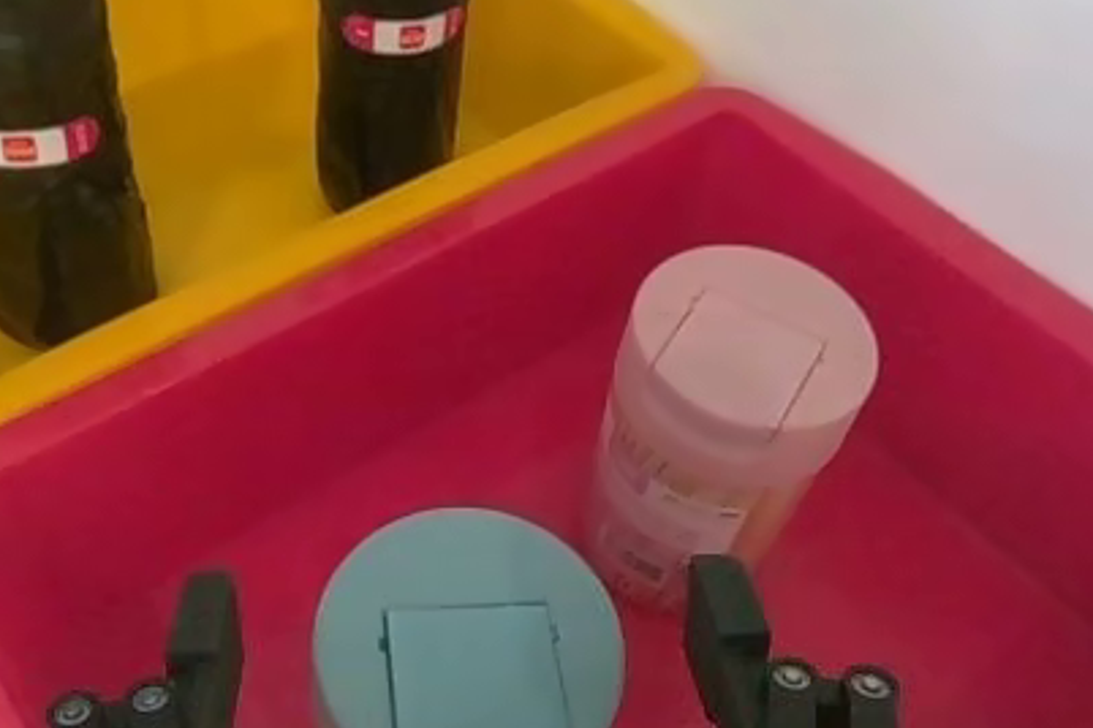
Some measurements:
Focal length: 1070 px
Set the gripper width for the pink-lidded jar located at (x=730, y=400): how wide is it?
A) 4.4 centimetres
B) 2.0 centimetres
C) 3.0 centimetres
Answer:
A) 4.4 centimetres
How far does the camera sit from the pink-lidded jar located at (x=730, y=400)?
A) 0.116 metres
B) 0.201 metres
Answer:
B) 0.201 metres
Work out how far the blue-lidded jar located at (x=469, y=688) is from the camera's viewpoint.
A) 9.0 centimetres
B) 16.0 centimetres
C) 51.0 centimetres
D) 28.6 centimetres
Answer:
B) 16.0 centimetres
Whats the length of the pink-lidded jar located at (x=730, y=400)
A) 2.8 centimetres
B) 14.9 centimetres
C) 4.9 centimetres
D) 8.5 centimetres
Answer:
D) 8.5 centimetres
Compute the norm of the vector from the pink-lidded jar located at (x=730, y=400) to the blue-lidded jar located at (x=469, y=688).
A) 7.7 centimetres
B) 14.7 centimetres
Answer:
A) 7.7 centimetres
